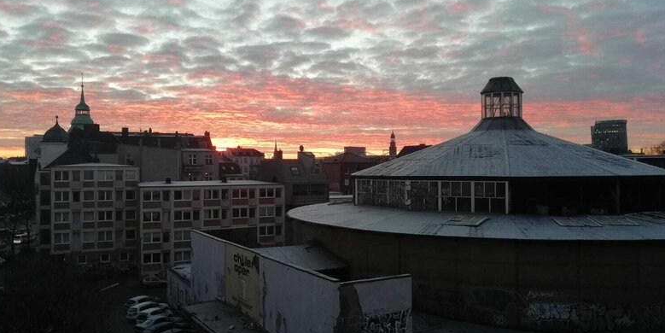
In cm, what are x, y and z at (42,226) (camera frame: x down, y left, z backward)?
(697, 3357, -5495)

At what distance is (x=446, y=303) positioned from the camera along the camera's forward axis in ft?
76.6

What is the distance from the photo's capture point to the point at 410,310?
2014 cm

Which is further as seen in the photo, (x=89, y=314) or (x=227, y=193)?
(x=227, y=193)

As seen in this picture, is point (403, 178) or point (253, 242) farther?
point (253, 242)

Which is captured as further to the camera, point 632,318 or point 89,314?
point 89,314

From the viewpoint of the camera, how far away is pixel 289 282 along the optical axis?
72.5 feet

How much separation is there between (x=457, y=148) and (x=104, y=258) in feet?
140

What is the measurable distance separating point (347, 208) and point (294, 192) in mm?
25977

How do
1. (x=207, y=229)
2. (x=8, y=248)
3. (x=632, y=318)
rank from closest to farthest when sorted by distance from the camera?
(x=632, y=318) < (x=207, y=229) < (x=8, y=248)

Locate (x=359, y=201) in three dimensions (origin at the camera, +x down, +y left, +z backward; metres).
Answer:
(2.71, -2.09, -36.25)

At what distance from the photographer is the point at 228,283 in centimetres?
2979

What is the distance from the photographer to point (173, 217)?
5376cm

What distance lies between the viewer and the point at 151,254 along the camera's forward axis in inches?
2079

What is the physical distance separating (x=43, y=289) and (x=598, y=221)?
32357 mm

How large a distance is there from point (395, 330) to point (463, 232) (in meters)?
6.45

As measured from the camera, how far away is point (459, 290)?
75.6ft

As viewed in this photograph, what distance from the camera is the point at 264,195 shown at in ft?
189

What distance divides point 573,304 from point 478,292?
4126 millimetres

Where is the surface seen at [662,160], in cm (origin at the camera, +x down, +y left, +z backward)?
(-87, -4504, -6475)

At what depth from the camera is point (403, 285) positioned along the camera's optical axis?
1984 centimetres

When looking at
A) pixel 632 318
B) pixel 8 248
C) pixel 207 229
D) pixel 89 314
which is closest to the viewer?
pixel 632 318

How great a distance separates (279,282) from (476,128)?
75.1ft
